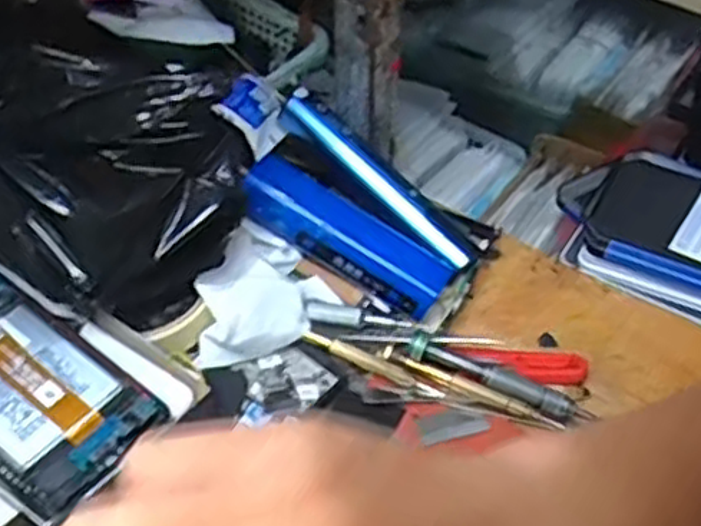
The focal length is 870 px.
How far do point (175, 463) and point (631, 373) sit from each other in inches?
13.86

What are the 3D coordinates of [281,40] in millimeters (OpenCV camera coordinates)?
(-47, -154, 615)

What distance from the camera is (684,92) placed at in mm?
579

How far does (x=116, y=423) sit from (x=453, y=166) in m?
0.440

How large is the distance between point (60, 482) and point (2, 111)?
17.2 cm

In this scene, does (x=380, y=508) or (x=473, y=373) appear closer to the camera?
(x=380, y=508)

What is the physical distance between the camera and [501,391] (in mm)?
469

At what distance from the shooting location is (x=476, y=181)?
29.64 inches

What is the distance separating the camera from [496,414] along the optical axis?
466mm

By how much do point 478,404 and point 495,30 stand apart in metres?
0.492

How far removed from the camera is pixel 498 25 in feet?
2.877

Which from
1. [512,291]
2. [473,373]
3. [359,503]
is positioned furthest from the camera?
[512,291]

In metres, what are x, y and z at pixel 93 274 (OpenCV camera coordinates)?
(-0.123, 0.006, 0.431)

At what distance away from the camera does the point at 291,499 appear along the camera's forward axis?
0.188 metres

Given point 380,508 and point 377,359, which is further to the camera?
point 377,359

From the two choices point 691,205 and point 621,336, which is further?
point 691,205

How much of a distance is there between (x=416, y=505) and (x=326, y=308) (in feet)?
1.004

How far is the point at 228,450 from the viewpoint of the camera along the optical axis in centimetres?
20.8

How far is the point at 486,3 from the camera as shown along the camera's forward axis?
0.863 m

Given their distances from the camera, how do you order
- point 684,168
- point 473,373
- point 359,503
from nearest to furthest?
point 359,503, point 473,373, point 684,168

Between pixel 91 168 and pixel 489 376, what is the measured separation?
23.0 centimetres

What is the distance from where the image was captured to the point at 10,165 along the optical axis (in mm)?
407

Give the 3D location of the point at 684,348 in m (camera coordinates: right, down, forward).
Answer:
(0.196, 0.051, 0.501)
